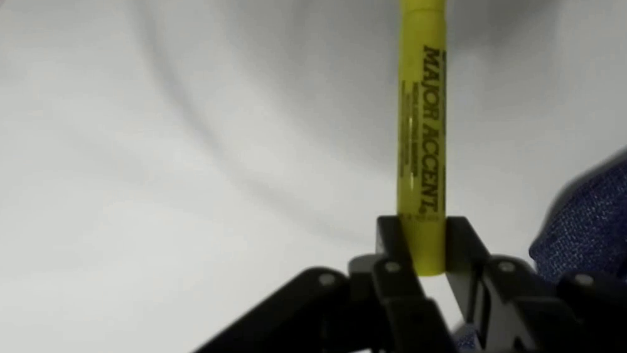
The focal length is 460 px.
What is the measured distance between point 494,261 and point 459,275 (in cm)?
2.0

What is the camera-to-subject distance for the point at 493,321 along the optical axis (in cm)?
11.8

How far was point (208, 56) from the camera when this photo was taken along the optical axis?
26.4 cm

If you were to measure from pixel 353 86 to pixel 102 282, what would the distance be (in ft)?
0.701

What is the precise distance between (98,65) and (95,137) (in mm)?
43

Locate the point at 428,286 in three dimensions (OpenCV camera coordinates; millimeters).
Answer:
(84, 79, 326)

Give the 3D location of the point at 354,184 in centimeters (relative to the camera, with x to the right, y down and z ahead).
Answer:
(2.6, 0.5, 29.3)

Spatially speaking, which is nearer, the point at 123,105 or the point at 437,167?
the point at 437,167

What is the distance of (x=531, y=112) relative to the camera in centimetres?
27.7

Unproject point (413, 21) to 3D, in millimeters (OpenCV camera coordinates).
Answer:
(38, -58, 173)

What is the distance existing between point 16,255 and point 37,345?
2.94 inches

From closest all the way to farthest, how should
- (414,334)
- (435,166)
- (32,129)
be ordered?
1. (414,334)
2. (435,166)
3. (32,129)

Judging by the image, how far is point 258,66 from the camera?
266mm

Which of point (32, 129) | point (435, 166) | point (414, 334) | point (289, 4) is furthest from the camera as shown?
point (32, 129)

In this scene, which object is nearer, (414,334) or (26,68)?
(414,334)

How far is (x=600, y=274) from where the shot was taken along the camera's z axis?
117 millimetres

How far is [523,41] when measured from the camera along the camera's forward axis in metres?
0.261

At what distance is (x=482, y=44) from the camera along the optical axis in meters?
0.262

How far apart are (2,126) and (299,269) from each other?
198 millimetres

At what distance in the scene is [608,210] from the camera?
29.3 cm

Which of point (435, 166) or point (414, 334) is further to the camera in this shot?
point (435, 166)

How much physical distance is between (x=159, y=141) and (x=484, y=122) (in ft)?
0.648

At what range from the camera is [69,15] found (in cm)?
25.7
